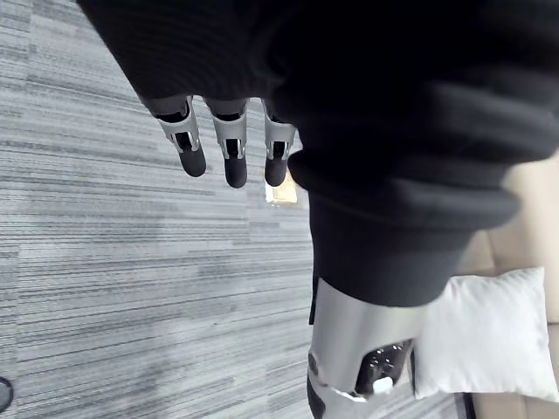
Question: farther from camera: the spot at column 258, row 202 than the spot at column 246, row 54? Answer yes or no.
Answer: Yes

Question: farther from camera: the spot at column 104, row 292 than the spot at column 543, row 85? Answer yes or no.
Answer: Yes

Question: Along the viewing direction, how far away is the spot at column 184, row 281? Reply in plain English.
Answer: It's about 56.1 centimetres away.

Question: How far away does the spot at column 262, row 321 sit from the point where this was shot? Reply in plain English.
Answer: About 64.3 centimetres.

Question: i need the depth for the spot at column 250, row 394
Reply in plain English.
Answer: About 59.8 centimetres.

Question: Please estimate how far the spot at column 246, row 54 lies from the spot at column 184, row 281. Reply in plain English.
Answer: Around 56.6 centimetres, point to point.

